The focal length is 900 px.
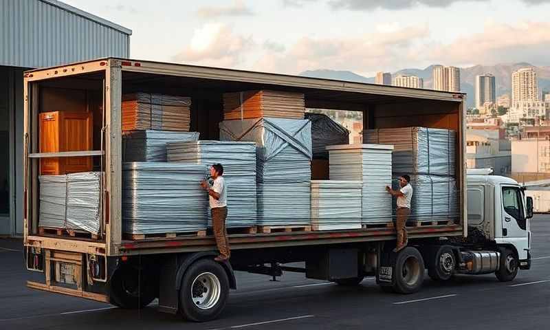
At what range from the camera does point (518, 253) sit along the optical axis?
18.3m

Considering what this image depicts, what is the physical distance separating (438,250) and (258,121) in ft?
16.4

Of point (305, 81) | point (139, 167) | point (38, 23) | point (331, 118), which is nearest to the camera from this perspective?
point (139, 167)

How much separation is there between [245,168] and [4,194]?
18.5 meters

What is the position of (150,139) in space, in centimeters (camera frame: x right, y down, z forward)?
(-178, -37, 1281)

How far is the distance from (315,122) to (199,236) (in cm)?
461

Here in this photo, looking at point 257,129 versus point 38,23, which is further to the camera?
point 38,23

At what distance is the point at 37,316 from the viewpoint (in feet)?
43.2

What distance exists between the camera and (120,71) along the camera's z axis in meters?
11.5

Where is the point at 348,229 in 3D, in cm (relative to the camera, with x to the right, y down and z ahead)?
(121, 105, 1465)

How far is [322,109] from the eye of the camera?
1803 cm

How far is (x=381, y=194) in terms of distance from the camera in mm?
15336

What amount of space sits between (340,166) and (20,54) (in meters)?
14.0

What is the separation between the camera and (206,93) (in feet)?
50.0

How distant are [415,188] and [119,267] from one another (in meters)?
6.46

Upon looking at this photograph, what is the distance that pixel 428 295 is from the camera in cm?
1575

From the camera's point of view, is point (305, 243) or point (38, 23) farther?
point (38, 23)

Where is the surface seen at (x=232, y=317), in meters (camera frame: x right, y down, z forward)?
(-0.61, 2.22, 13.03)

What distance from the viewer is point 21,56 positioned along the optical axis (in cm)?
2589

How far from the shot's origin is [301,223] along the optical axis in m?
13.9

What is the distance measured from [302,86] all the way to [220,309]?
3654mm

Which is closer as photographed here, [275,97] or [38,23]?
[275,97]

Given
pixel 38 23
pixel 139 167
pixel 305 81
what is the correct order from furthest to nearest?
pixel 38 23, pixel 305 81, pixel 139 167
